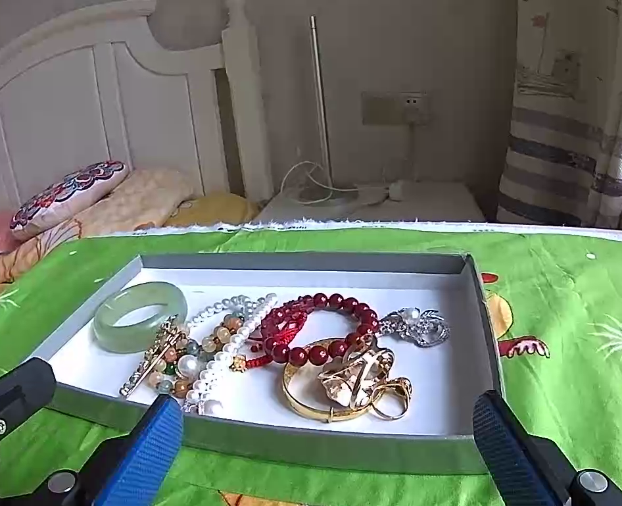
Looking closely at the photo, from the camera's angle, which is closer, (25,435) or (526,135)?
(25,435)

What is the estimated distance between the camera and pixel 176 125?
42.41 inches

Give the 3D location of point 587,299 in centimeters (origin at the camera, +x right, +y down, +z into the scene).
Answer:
(21.8, 3.2, 26.5)

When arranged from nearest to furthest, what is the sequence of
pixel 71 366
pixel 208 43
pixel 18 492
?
1. pixel 18 492
2. pixel 71 366
3. pixel 208 43

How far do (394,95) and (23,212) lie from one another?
3.323 ft

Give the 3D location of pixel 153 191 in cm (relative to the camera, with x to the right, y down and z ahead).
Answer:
(-41.3, -16.8, 100.5)

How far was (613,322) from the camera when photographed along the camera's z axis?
0.770 feet

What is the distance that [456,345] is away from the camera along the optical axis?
0.239 m

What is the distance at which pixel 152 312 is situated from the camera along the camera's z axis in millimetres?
306

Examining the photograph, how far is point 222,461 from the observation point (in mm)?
181

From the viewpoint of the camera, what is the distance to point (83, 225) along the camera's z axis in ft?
2.721

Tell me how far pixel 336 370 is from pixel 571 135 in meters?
0.675

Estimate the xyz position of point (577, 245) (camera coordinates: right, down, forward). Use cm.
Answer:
(27.1, -1.4, 35.0)

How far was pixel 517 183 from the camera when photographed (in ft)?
2.340

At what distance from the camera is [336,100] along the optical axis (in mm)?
1008

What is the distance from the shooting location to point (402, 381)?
208 millimetres

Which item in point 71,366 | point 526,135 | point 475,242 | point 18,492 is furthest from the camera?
point 526,135

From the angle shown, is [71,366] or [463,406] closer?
[463,406]

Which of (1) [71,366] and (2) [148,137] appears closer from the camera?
(1) [71,366]

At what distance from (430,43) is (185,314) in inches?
36.30

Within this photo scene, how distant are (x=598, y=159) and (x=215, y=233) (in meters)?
0.540

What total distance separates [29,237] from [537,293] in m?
1.105

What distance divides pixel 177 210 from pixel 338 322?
85.8cm
